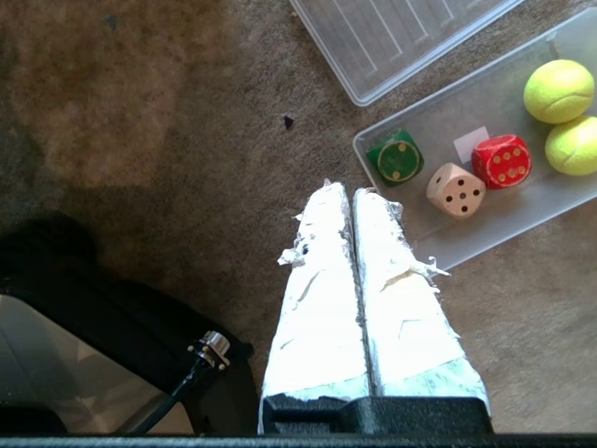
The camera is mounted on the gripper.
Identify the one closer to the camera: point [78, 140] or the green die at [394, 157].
The green die at [394, 157], it seems.
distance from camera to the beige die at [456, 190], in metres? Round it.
About 0.45m from the camera.
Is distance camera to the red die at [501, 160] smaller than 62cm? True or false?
true
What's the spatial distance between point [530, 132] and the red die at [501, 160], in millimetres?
The distance is about 76mm.
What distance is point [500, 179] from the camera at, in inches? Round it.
Somewhere near 17in.
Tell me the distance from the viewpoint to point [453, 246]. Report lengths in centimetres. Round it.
49cm from the camera.
